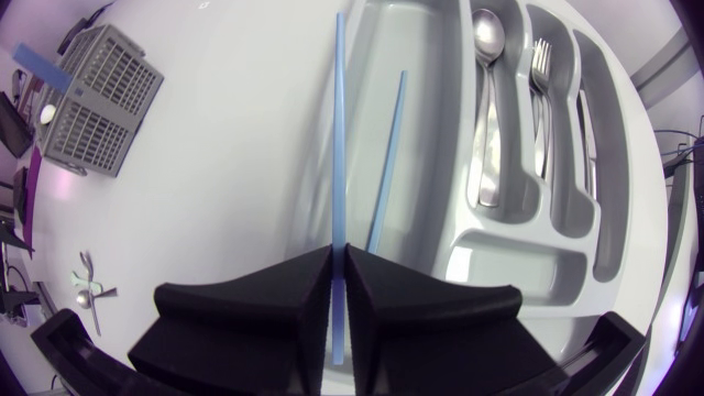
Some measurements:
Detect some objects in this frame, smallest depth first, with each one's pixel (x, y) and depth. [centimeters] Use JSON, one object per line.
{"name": "gray cutlery tray", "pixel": [548, 224], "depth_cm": 11.8}
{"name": "silver spoon", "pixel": [483, 183], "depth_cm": 17.0}
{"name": "silver fork", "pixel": [540, 66], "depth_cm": 17.5}

